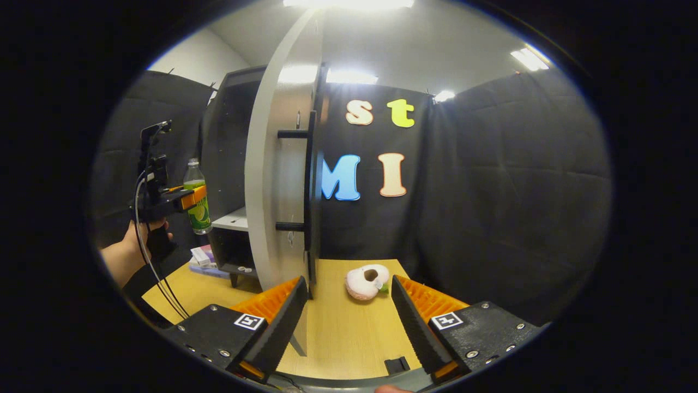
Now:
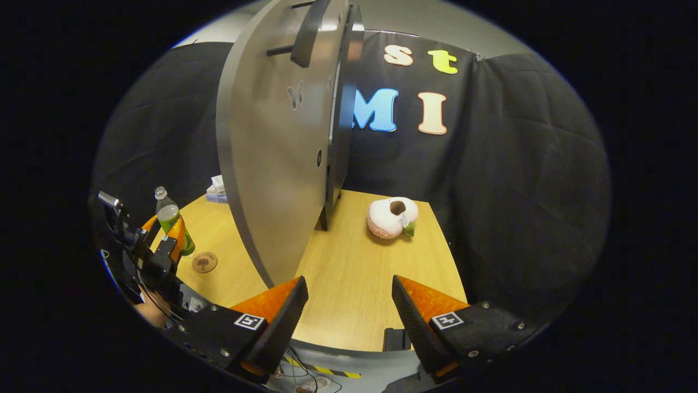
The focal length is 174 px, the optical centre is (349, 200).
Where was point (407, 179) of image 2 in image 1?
[373, 242]
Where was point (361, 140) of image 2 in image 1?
[329, 211]
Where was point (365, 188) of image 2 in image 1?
[338, 256]
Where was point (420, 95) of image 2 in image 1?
[380, 157]
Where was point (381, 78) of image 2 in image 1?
[344, 142]
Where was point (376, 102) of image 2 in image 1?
[340, 170]
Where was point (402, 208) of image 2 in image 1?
[375, 275]
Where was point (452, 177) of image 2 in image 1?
[415, 230]
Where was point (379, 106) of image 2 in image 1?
[342, 174]
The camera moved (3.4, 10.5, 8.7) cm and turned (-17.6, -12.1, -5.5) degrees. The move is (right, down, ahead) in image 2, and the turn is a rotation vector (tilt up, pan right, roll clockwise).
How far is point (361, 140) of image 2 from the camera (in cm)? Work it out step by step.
Same point in image 1: (329, 211)
Lens distortion: too large to triangulate
Estimated depth ≈ 80.0 cm
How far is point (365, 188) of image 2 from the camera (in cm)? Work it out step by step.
Same point in image 1: (338, 256)
Lens distortion: too large to triangulate
Estimated depth ≈ 89.4 cm
